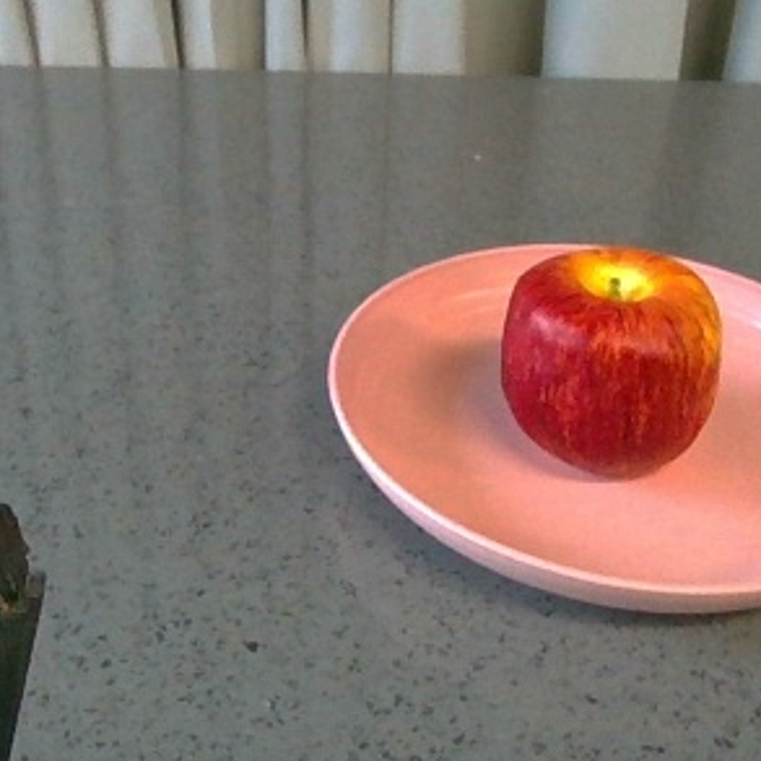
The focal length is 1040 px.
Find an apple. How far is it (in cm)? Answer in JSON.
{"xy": [614, 325], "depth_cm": 30.4}
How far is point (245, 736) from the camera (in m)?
0.254
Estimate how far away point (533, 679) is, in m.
0.271
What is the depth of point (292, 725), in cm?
25.7
